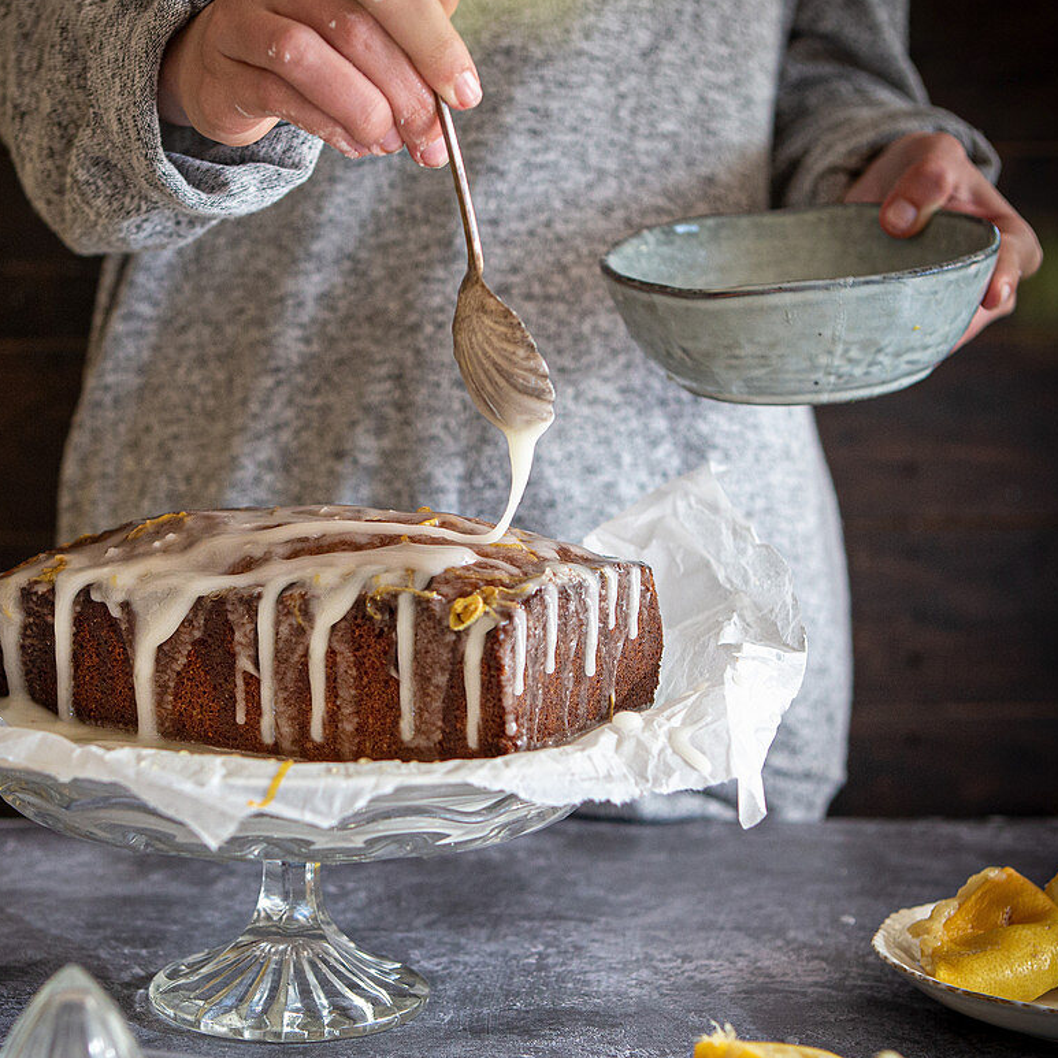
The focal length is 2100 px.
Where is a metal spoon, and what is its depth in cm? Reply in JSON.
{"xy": [492, 327], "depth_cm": 74.3}
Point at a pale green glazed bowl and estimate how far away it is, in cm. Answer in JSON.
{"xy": [801, 300], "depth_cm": 74.6}
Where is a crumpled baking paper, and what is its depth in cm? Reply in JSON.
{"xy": [589, 768], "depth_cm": 64.7}
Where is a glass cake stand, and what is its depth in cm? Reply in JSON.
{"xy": [292, 914], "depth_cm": 70.7}
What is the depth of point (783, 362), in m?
0.772
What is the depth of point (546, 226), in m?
0.965
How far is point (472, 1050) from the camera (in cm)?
64.5
